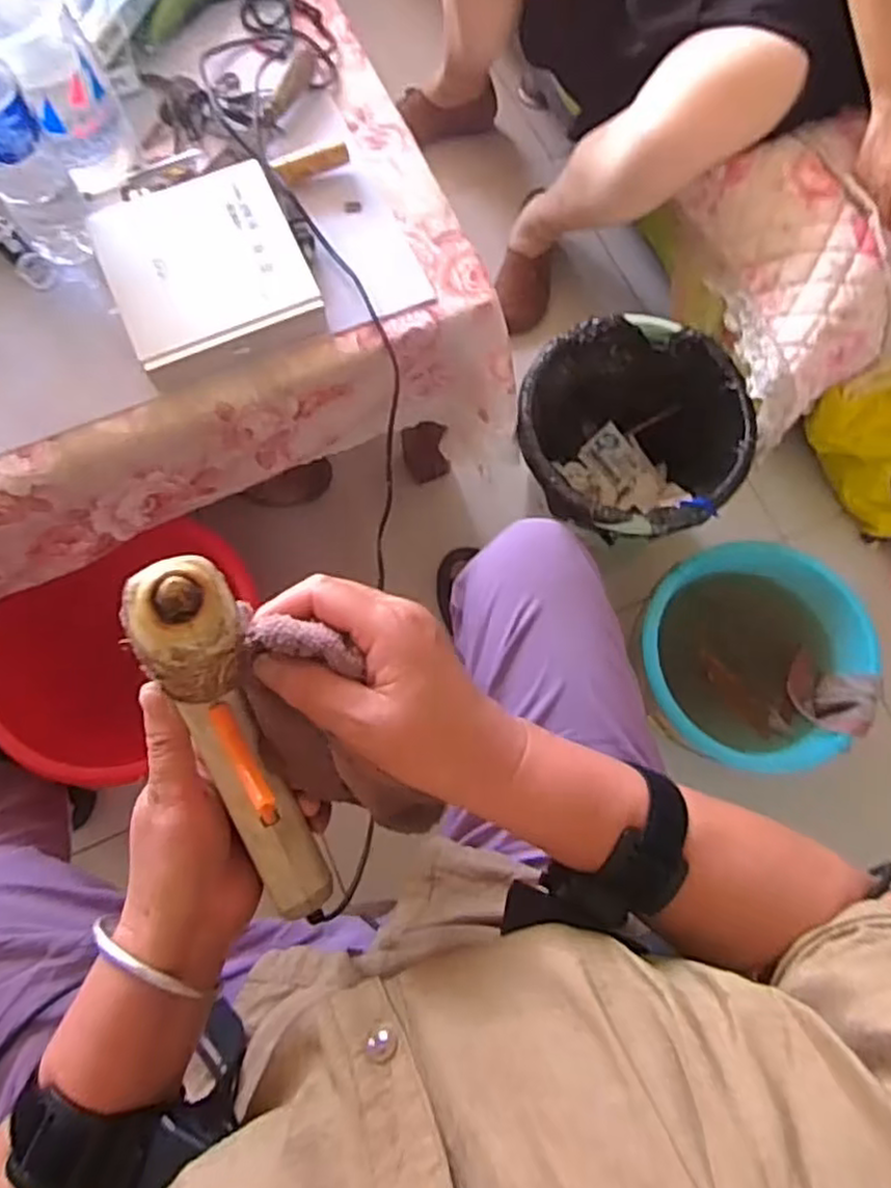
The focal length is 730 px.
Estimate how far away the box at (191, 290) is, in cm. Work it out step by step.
Edge pixels: (116, 308), (295, 238)
Actual size ≈ 17.0 cm
Size in pixels = √((295 − 116)² + (308 − 238)²) = 192 px
Distance from the camera = focal length × actual size / size in pixels = 730 × 17.0 / 192 = 64.6 cm
